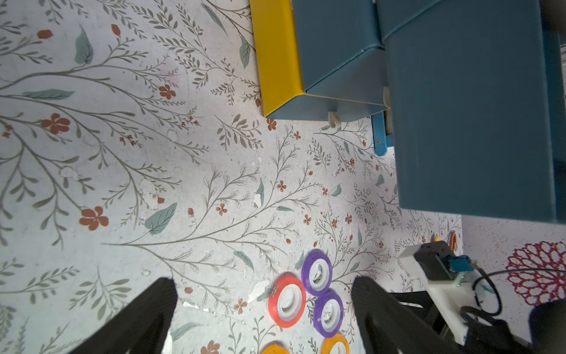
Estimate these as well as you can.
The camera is 8.6 inches above the tabletop.
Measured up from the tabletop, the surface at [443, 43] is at 7.1 inches.
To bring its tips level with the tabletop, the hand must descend 5.2 inches.
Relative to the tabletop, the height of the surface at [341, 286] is 0.0 inches.
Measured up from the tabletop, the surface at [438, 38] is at 7.1 inches.
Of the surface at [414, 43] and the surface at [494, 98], the surface at [494, 98] is higher.
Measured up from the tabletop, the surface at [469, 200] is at 7.1 inches.
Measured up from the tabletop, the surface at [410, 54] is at 6.5 inches.
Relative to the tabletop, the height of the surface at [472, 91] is 7.4 inches.
